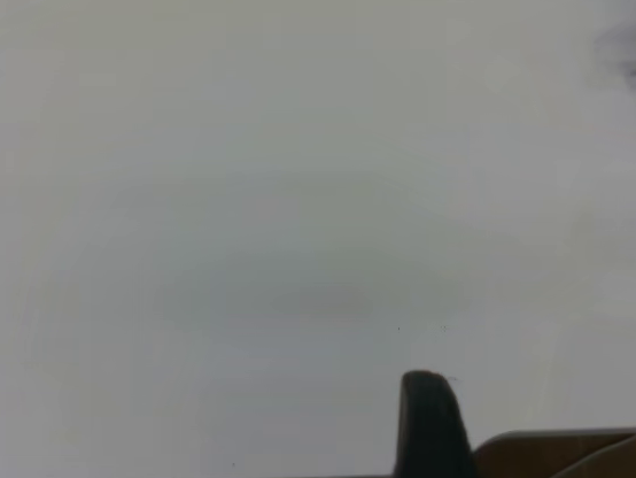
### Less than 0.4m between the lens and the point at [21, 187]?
no

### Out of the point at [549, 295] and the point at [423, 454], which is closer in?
the point at [423, 454]

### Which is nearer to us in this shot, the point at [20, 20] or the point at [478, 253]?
the point at [478, 253]

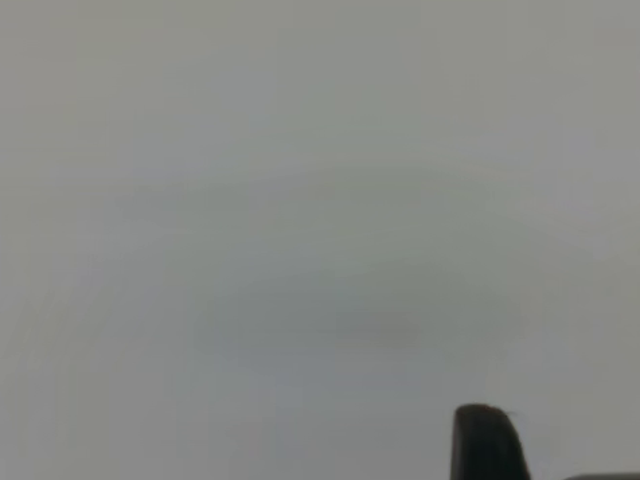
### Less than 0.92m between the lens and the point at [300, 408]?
yes

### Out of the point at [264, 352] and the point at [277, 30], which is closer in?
the point at [264, 352]

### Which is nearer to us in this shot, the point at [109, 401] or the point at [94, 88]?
the point at [109, 401]

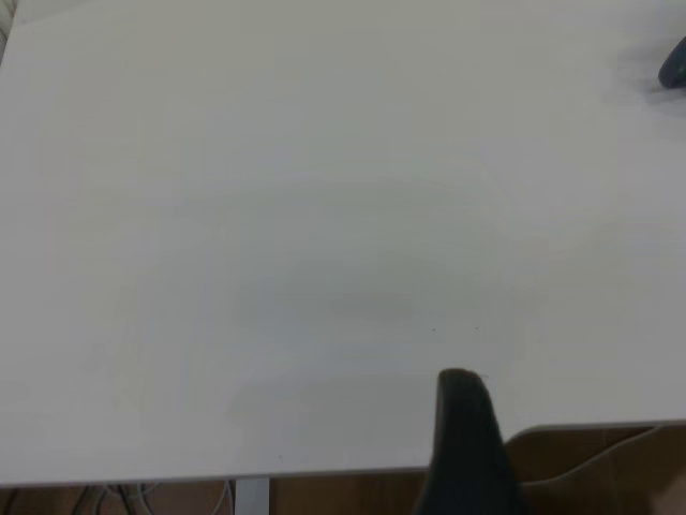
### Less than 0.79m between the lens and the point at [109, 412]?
yes

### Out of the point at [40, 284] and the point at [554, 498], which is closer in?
the point at [40, 284]

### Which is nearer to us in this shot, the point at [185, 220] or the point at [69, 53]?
the point at [185, 220]

